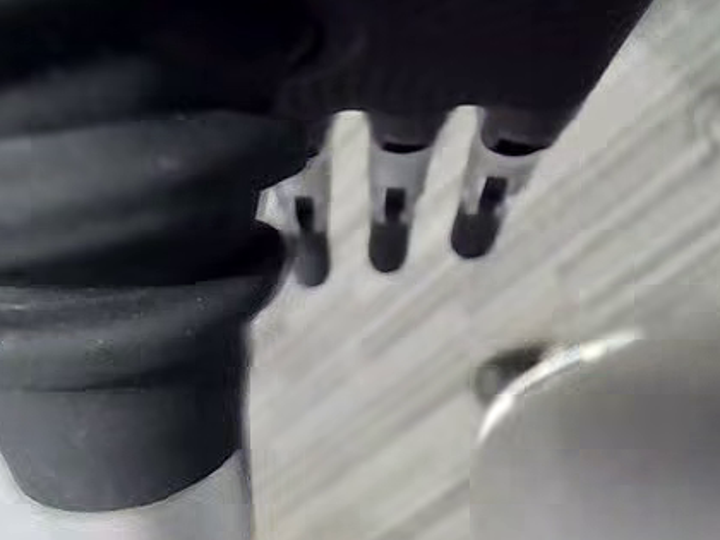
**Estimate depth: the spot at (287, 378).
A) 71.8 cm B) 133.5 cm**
A)

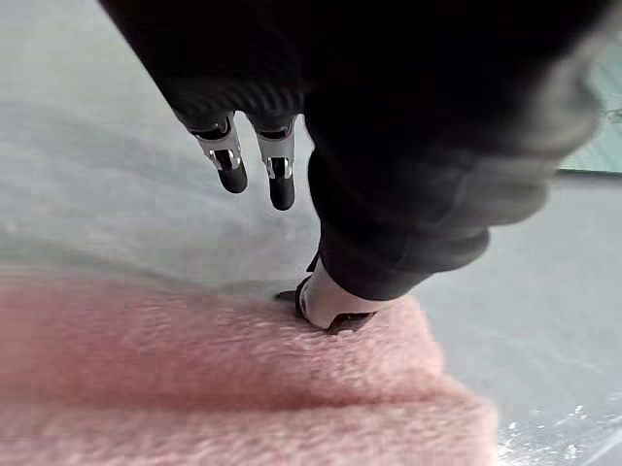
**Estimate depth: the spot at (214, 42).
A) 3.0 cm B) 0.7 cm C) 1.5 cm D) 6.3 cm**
D)

